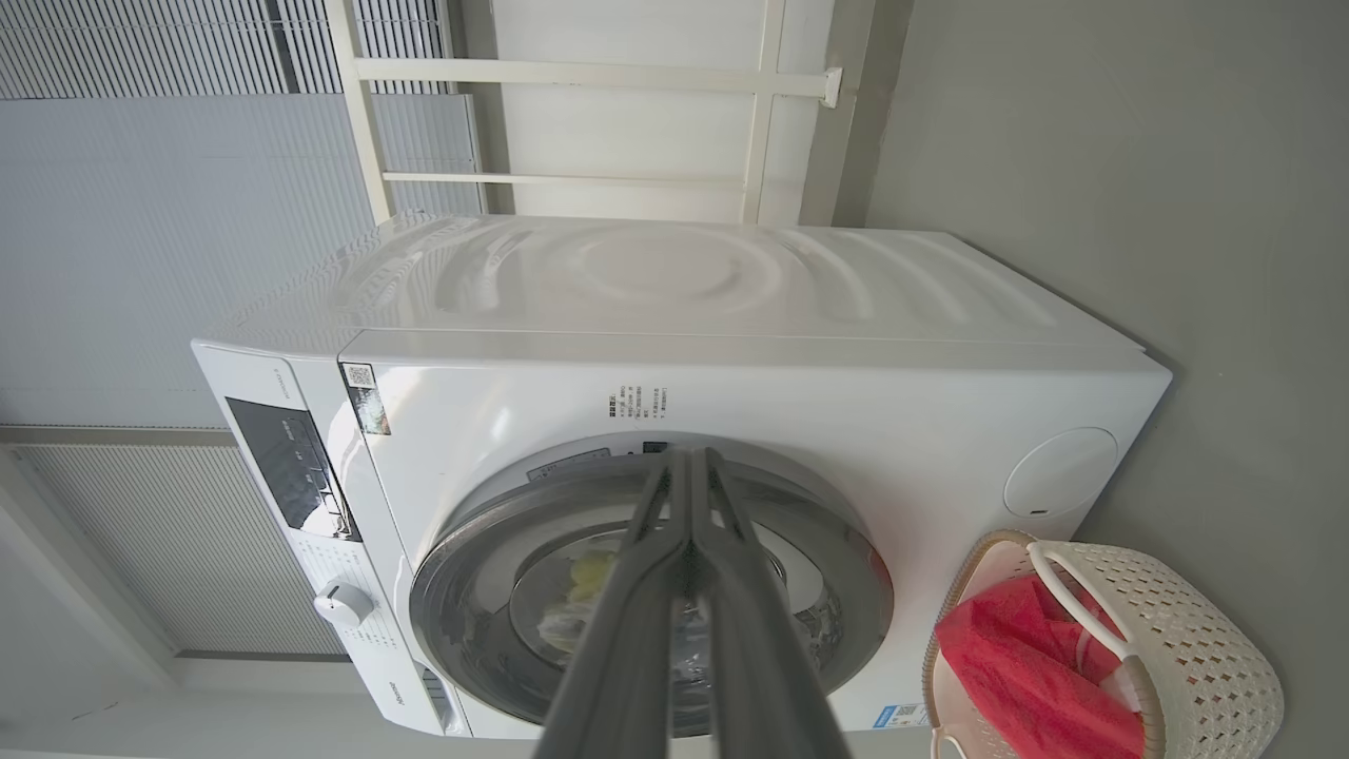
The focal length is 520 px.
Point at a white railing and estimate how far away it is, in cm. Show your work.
Location: (761, 82)
Edges: (348, 111), (770, 111)
Span in pixels = 770 − 348 = 422 px
Real span ≈ 74.9 cm
Distance from the camera = focal length × real span / span in pixels = 520 × 74.9 / 422 = 92.3 cm
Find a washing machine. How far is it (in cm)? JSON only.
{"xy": [461, 383], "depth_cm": 37.2}
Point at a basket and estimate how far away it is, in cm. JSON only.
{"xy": [1196, 670], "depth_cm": 29.7}
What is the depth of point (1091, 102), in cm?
50.3
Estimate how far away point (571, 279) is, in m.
0.469
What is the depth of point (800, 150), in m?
1.070
